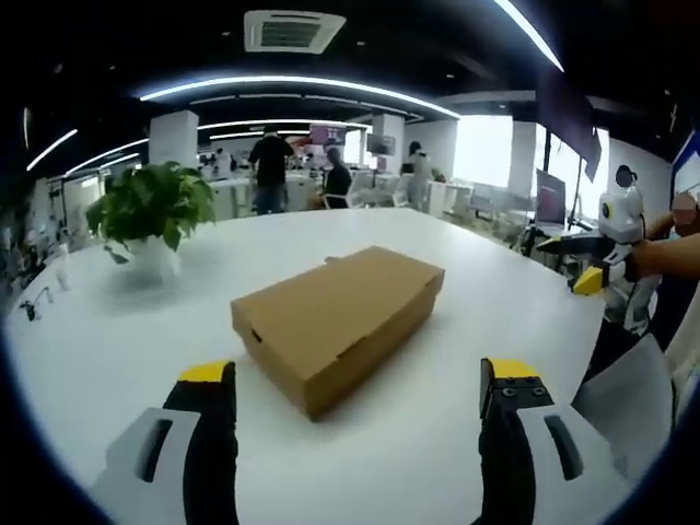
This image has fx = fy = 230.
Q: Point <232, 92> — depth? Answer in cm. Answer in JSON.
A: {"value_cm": 337.7}
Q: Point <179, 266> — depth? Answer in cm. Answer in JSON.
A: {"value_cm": 50.7}
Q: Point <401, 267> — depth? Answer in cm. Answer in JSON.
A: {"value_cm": 37.8}
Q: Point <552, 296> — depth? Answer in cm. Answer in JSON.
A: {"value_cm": 46.5}
